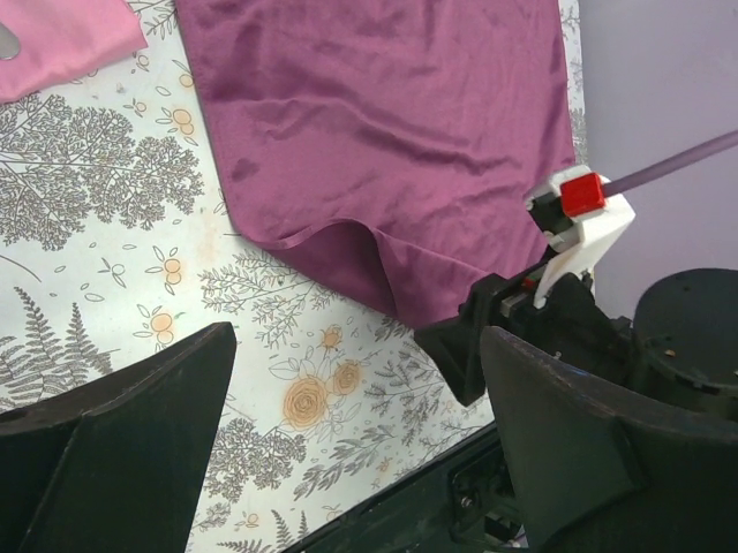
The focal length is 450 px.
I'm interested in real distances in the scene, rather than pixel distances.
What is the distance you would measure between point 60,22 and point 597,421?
1.002ft

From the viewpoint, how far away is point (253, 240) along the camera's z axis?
32.0 centimetres

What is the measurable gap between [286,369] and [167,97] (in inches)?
8.01

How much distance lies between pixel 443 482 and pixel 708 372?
13.29 inches

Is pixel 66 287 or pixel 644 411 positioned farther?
pixel 66 287

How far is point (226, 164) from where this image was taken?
12.14 inches

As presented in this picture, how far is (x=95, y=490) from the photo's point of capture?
7.3 cm

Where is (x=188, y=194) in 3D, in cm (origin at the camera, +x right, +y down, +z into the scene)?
(-11.2, -5.6, 29.4)

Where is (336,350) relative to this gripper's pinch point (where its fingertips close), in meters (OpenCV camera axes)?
(-0.018, 0.039, 0.221)

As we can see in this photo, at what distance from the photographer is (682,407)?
0.187 metres

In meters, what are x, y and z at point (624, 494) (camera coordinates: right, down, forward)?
(0.041, 0.033, 0.069)

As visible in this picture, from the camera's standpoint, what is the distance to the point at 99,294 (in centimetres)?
26.4

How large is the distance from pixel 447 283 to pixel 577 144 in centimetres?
31.7

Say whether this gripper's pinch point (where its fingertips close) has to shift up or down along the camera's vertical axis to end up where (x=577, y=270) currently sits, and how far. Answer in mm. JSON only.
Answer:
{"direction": "up", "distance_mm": 24}

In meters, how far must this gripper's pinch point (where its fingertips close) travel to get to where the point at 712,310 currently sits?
0.153

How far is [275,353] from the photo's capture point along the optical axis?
0.336m

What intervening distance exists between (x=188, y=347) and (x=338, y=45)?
1.046ft

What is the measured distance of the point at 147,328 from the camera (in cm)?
28.1

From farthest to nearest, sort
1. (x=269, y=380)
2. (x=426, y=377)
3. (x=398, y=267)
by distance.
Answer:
(x=426, y=377) > (x=398, y=267) > (x=269, y=380)

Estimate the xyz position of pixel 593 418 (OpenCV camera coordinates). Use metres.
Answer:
(0.041, 0.024, 0.079)

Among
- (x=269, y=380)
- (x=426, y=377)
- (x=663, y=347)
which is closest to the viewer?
(x=663, y=347)

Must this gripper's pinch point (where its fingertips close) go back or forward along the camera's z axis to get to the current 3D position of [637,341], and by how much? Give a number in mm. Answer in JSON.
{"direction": "forward", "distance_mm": 49}

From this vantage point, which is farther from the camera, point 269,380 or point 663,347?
point 269,380

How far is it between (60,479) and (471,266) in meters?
0.435

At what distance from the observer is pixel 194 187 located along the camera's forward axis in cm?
29.6

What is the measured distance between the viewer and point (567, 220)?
0.793 ft

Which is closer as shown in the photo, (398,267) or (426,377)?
(398,267)
